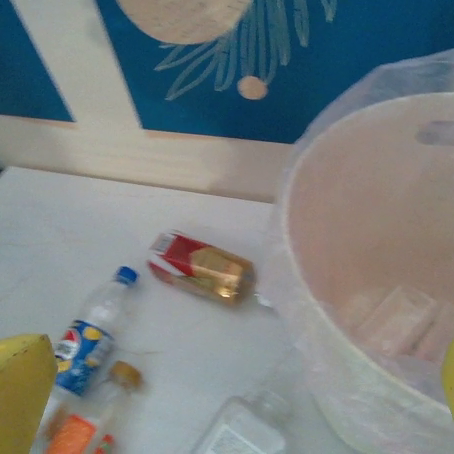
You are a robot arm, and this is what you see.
(1) Which vertical edge of the picture, right or left, is furthest from the bottle at (82,434)?
Solution: Right.
(2) If you faced the camera, which of your ears, left or right, would be nearer to the bottle at (82,434)?
Solution: Right.
